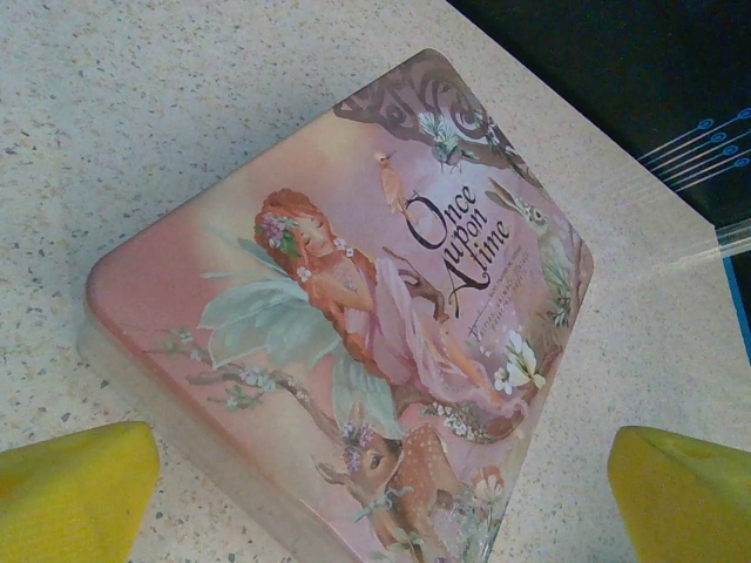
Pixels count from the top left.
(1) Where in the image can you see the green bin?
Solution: no green bin in view
(2) Point to a tin.
Solution: (351, 305)
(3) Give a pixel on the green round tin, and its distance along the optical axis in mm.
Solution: can't see any green round tin
